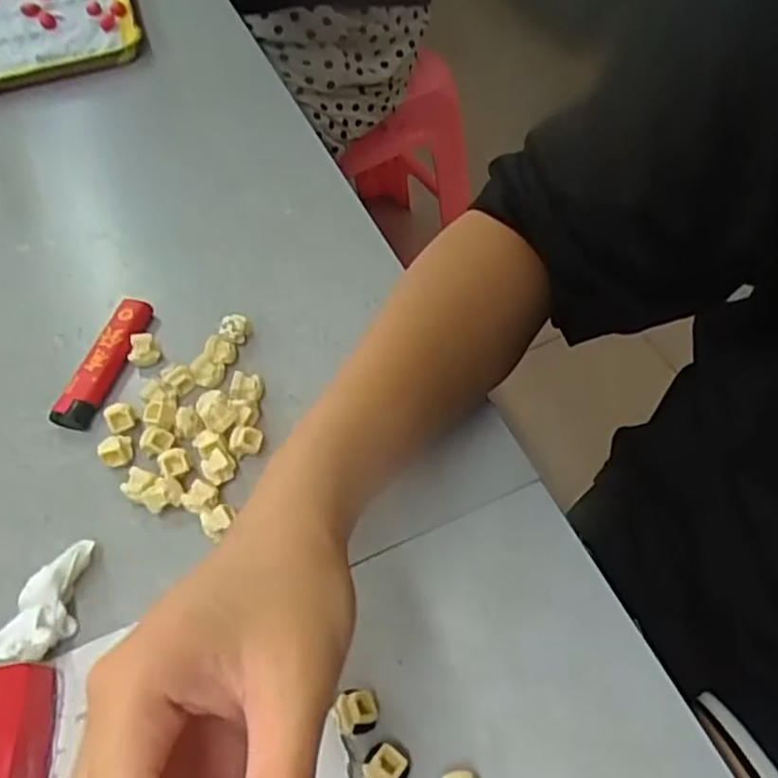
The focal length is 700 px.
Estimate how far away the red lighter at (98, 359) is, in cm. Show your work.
Edge pixels: (145, 301), (64, 427)
True size ≈ 7.8 cm
Size in pixels = √((145 − 64)² + (427 − 301)²) = 150 px
Depth = focal length × true size / size in pixels = 700 × 7.8 / 150 = 36.4 cm
